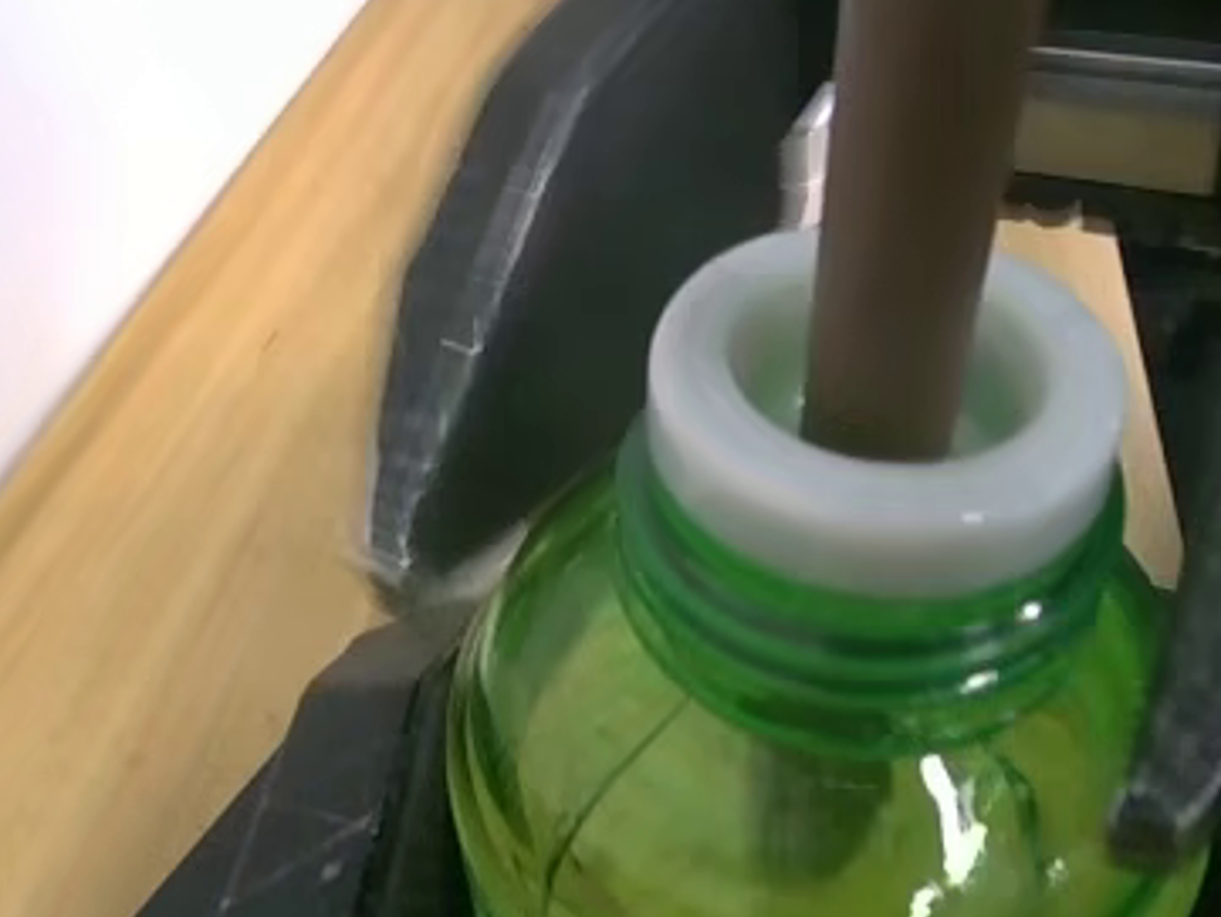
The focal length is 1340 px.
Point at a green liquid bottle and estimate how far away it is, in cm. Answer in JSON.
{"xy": [799, 702], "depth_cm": 6.0}
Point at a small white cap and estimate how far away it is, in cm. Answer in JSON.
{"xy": [972, 519], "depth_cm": 5.4}
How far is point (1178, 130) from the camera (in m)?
0.102
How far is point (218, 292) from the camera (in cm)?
40.8
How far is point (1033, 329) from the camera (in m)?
0.061
